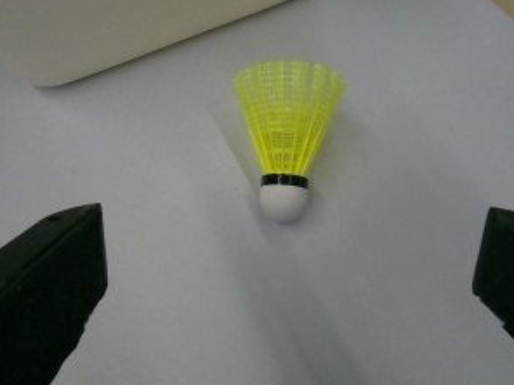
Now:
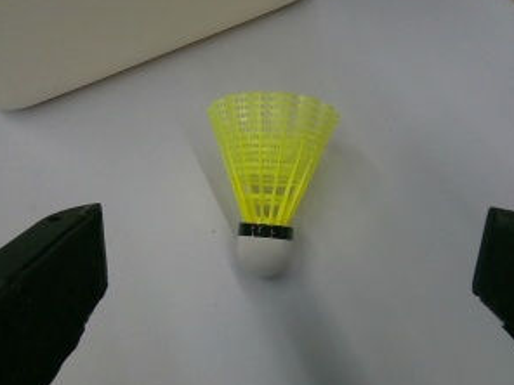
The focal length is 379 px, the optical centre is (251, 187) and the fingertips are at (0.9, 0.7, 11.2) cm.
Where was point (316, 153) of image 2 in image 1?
[328, 115]
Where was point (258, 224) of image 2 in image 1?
[279, 173]
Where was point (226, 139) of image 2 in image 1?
[252, 103]
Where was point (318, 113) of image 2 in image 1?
[330, 80]
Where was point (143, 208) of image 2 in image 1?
[173, 172]
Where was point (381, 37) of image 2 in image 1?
[376, 27]
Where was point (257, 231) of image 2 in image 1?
[278, 180]
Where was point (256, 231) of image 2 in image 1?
[276, 181]
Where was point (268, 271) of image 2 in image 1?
[288, 215]
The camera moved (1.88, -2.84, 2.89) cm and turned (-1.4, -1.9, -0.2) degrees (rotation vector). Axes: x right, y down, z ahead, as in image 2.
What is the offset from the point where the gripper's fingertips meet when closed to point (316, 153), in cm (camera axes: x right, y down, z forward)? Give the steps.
Match in image 1: (328, 115)
Lens distortion: small
Corrected for the turn = (328, 115) rotated by (1.4, 1.9, 0.2) degrees = (342, 105)
Shift in y = 105 - 153 = -48 px
Pixels from centre = 105 - 187 = -82 px
Depth = (focal length · move down - pixels from centre · move ahead) / shift = (379 · (-2.84) - (-82) · 2.89) / (-48) = (-1076.36 - (-236.98)) / (-48) = -839.38 / (-48) = 17.5 cm
Right of the camera = (x - centre x) · depth / focal length = (316 - 251) · 17.5 / 379 = 3.0 cm
Down from the camera = (y - centre y) · depth / focal length = (153 - 187) · 17.5 / 379 = -1.6 cm
Offset = (right, down, depth) - fingertips = (3.0, -1.6, 17.5) - (0.9, 0.7, 11.2) = (2.1, -2.3, 6.3) cm
Between the fingers? no
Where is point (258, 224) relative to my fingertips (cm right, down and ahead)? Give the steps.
Match in image 1: (279, 173)
Lens distortion: small
Corrected for the turn = (279, 173) rotated by (1.4, 1.9, 0.2) degrees = (292, 164)
Shift in y = 164 - 224 = -60 px
Pixels from centre = 164 - 187 = -23 px
Depth = (focal length · move down - pixels from centre · move ahead) / shift = (379 · (-2.84) - (-23) · 2.89) / (-60) = (-1076.36 - (-66.47)) / (-60) = -1009.89 / (-60) = 16.8 cm
Right of the camera = (x - centre x) · depth / focal length = (258 - 251) · 16.8 / 379 = 0.3 cm
Down from the camera = (y - centre y) · depth / focal length = (224 - 187) · 16.8 / 379 = 1.6 cm
Offset = (right, down, depth) - fingertips = (0.3, 1.6, 16.8) - (0.9, 0.7, 11.2) = (-0.6, 0.9, 5.6) cm
Between the fingers? no
